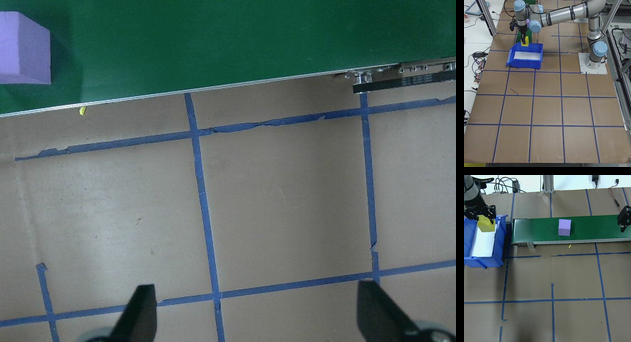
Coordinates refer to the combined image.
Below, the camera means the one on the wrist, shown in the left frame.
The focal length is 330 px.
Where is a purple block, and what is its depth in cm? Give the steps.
Location: (25, 49)
Endpoints: (25, 16), (25, 83)
Size in the image = 83 - 16 = 67 px
Physical size ≈ 6.5 cm
Depth = focal length × physical size / size in the image = 330 × 6.5 / 67 = 32.0 cm
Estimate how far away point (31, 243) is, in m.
0.471
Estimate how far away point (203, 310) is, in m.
0.490
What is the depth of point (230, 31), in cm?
37.1
